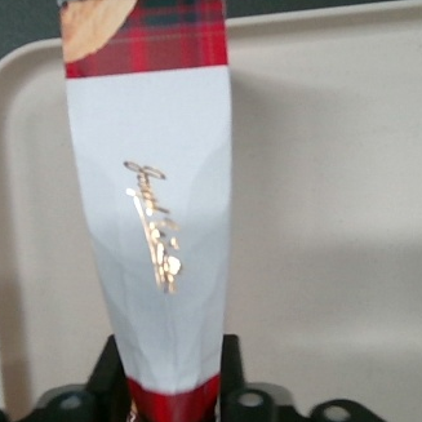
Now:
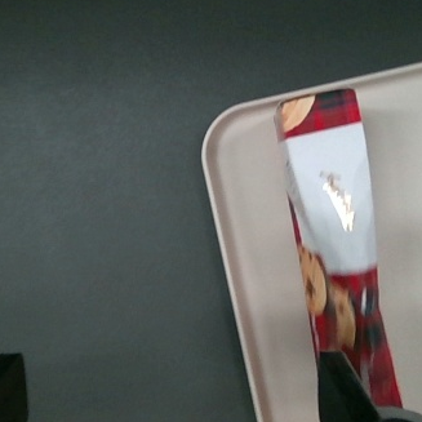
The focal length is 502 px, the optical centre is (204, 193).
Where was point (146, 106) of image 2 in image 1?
out of view
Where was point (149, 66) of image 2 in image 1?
out of view
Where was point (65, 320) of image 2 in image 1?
out of view
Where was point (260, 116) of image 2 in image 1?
hidden
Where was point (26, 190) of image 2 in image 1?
out of view
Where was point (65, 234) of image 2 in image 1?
out of view
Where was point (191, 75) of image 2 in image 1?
out of view
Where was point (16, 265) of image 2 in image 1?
out of view
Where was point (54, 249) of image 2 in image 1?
out of view
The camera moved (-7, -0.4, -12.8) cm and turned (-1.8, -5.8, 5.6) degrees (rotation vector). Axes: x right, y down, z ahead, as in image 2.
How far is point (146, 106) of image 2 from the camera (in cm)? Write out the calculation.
In image 1: out of view, so can't triangulate
Depth by eye ≈ 34.4 cm
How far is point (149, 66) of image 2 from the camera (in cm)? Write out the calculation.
In image 1: out of view, so can't triangulate
Depth by eye ≈ 34.3 cm
